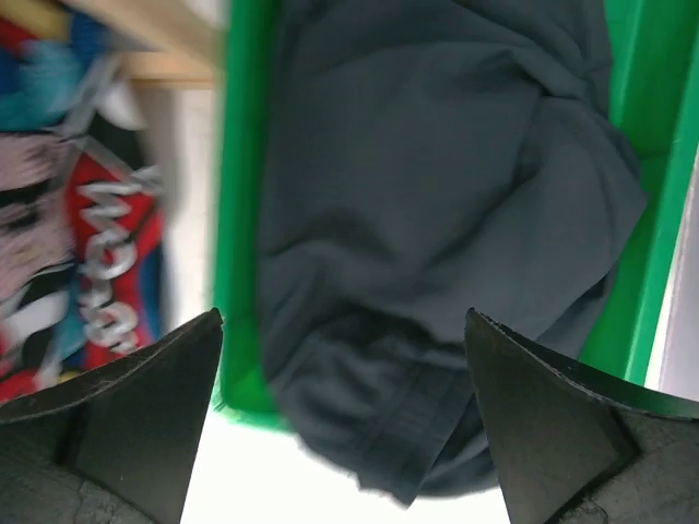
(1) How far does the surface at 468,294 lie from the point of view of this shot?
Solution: Roughly 23.9 centimetres.
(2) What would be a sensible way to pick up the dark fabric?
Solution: Pinch a raised fold and lift slowly.
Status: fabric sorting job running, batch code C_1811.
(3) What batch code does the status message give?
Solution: C_1811
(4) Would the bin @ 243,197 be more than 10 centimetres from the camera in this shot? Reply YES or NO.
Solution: YES.
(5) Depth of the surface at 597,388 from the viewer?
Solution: Roughly 8.1 centimetres.
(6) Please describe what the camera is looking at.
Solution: A dark grey piece of fabric lies crumpled in a green bin, with part of it hanging over the near edge. Brightly patterned fabric and some pale wood are on the left, and two dark gripper fingers reach in from the bottom corners.
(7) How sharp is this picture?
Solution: It is rather soft and blurry, especially on the left side.
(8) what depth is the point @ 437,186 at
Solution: Roughly 24.8 centimetres.
